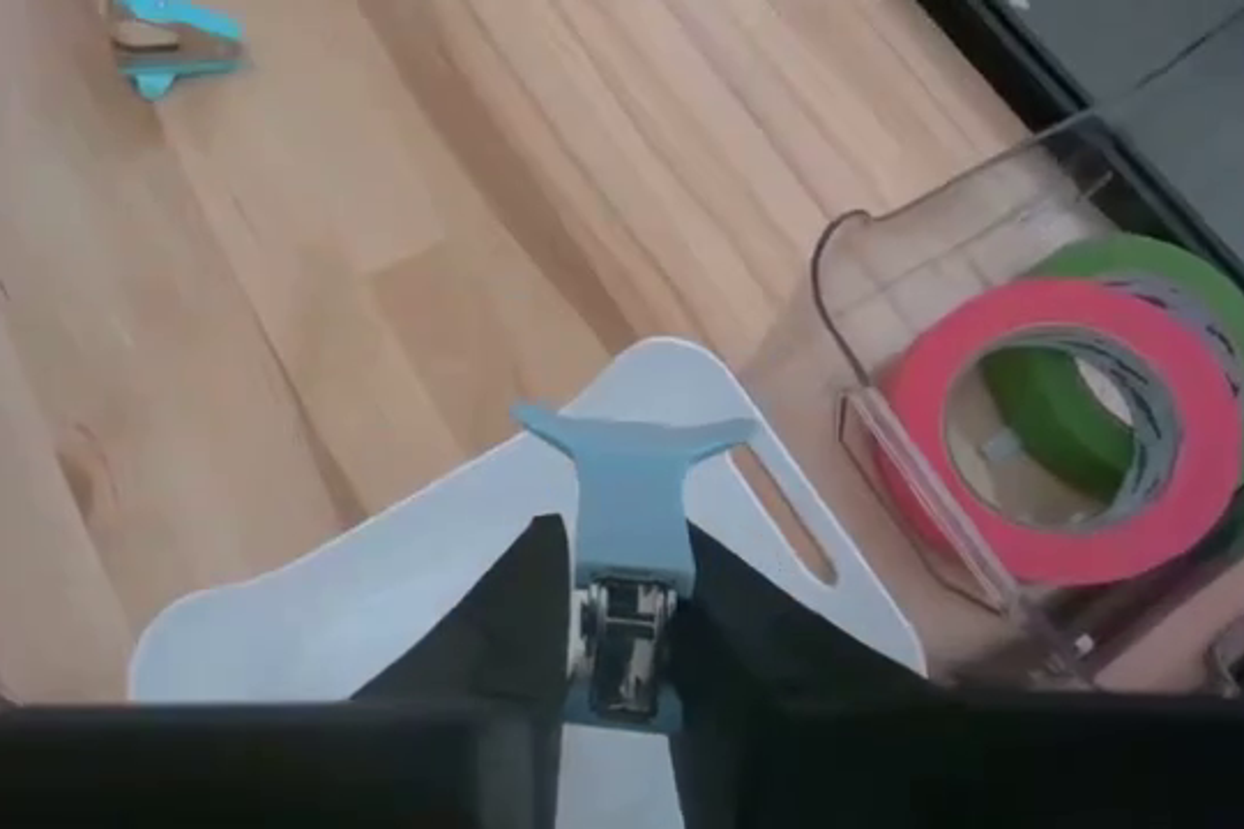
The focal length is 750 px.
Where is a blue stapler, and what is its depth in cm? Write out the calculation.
Pixel: (176, 42)
Edges: (116, 50), (243, 50)
Span in the image = 243 - 116 = 127 px
Real span ≈ 5.6 cm
Distance from the camera = focal length · real span / span in the image = 750 · 5.6 / 127 = 33.1 cm
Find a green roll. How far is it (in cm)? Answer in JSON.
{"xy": [1076, 438], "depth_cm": 30.4}
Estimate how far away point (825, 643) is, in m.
0.07
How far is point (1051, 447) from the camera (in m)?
0.32
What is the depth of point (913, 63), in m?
0.39
